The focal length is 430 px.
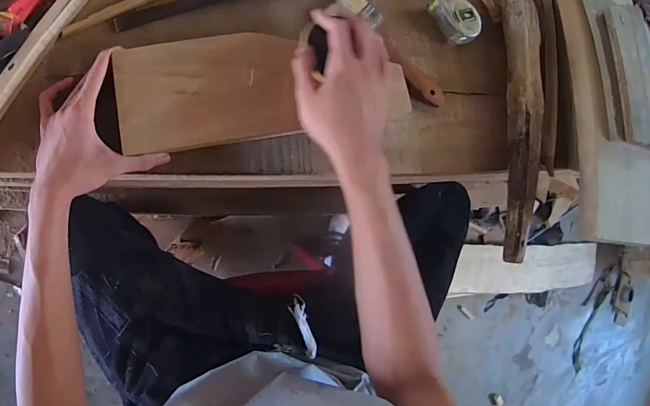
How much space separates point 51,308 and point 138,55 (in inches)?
10.72

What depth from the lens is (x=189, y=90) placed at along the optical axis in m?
0.407

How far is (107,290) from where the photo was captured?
476 millimetres

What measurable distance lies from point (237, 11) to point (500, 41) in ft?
1.305

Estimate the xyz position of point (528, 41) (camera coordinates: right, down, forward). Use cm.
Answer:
(31.0, -21.2, 53.7)

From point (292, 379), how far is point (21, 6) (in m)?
0.525

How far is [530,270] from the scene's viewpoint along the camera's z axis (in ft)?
4.423

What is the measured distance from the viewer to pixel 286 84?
17.42 inches

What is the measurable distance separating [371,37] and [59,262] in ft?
1.296

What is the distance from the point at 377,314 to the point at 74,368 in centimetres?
29.7

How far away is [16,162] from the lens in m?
0.381

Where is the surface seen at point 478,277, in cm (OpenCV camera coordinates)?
(49.4, 23.8, 127.2)

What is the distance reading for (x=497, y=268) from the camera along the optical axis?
4.201 ft

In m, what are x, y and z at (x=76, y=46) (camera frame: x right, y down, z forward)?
(-0.280, -0.179, 0.403)

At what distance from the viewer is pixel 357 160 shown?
1.311ft

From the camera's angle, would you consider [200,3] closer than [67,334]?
No

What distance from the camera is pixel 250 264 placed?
3.479 feet

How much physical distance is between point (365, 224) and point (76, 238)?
38.5 centimetres

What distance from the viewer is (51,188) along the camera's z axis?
0.351 m
